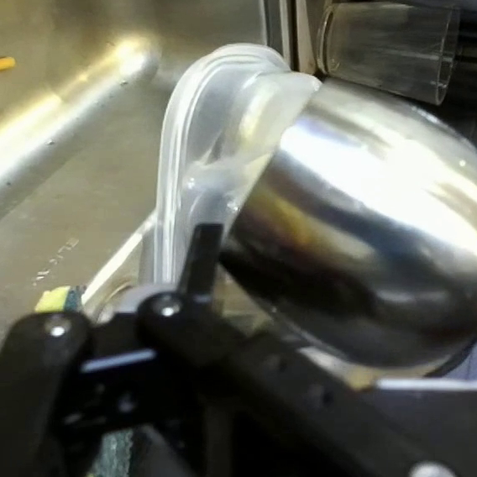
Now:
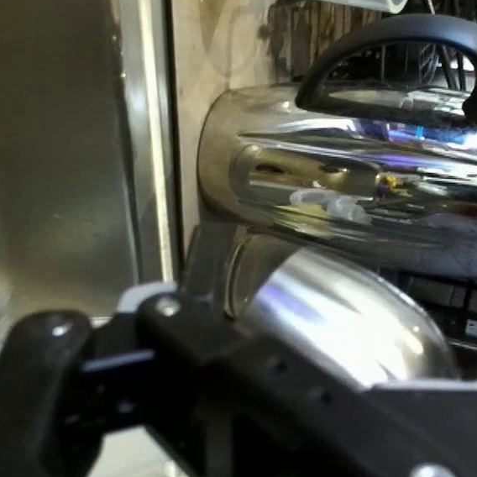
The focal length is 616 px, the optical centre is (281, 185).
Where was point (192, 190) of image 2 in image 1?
out of view
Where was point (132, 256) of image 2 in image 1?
[261, 11]
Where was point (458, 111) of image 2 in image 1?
out of view
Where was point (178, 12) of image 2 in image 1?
out of view
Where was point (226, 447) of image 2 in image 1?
on the gripper
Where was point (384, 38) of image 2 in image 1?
out of view
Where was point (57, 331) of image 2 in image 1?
on the gripper
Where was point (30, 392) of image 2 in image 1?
on the gripper
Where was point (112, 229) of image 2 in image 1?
out of view
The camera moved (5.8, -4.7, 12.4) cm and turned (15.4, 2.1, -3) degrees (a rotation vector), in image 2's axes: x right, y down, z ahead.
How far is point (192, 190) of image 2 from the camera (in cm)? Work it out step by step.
Match in image 1: out of view, so can't triangulate
Estimated depth ≈ 39.6 cm
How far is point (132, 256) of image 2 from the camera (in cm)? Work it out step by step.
Match in image 1: (261, 11)
Lens distortion: small
Corrected for the turn = (261, 11) rotated by (-15.4, -2.1, 3) degrees = (244, 179)
Shift in x = 244 − 132 = 112 px
Pixels from centre = 244 − 281 = -37 px
Depth = (focal length × move right − pixels from centre × move ahead) ÷ shift = (616 × 5.8 − (-37) × 12.4) ÷ 112 = (3572.8 − (-458.8)) ÷ 112 = 4031.6 ÷ 112 = 36.0 cm
